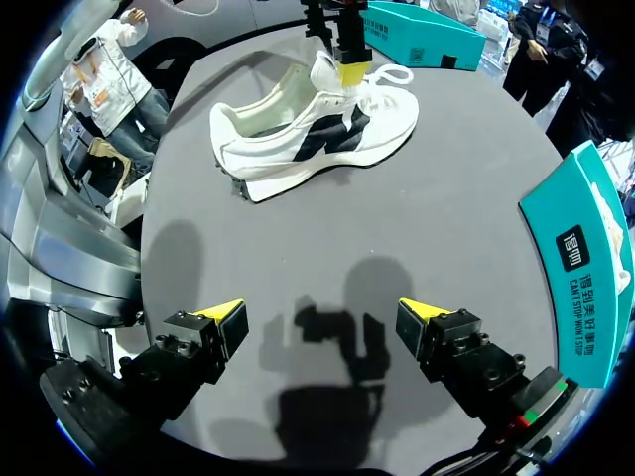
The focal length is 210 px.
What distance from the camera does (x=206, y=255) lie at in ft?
0.80

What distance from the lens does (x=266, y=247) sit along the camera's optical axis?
24.1 centimetres

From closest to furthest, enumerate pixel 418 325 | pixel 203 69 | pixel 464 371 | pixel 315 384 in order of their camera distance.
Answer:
pixel 464 371
pixel 418 325
pixel 315 384
pixel 203 69

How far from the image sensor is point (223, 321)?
78 millimetres

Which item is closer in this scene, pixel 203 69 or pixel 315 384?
pixel 315 384

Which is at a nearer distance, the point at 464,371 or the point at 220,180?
the point at 464,371

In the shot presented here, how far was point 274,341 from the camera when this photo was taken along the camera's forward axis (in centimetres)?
20.0

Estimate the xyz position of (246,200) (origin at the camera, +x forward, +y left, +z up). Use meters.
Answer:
(0.268, 0.102, 0.037)

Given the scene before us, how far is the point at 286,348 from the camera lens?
7.71 inches

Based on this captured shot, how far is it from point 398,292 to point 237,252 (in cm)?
19.2

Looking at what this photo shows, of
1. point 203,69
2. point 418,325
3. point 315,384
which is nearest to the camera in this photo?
point 418,325

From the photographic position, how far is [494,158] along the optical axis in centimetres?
25.7

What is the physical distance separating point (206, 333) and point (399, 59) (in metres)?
0.59

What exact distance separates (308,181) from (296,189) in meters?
0.02

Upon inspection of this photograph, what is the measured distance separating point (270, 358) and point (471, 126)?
482mm

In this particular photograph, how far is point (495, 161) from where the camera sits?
25.5cm

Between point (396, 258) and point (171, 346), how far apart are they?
21.7 centimetres

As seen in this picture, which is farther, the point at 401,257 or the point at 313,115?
the point at 401,257

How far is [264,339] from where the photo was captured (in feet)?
0.66

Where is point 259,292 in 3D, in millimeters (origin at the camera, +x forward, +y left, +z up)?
(222, 71, -72)

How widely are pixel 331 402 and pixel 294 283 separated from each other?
0.14 meters

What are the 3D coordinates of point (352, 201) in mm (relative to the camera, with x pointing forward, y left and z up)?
(251, -37, 32)

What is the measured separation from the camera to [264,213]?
10.15 inches
